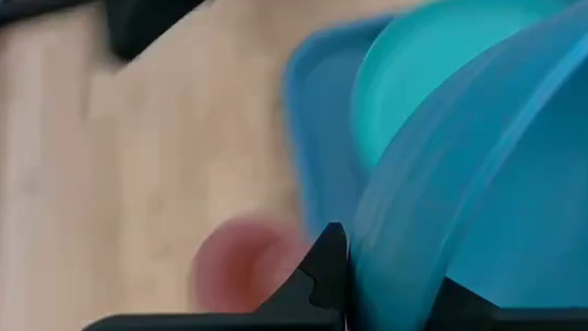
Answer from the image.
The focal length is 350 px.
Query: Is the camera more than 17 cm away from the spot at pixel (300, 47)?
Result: yes
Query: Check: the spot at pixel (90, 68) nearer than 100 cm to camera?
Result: yes
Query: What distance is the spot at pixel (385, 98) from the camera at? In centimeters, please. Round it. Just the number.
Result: 32
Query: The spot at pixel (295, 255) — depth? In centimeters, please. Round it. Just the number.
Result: 22
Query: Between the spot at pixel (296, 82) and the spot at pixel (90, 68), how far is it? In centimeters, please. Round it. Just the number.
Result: 24
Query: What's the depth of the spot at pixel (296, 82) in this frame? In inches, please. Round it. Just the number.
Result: 14
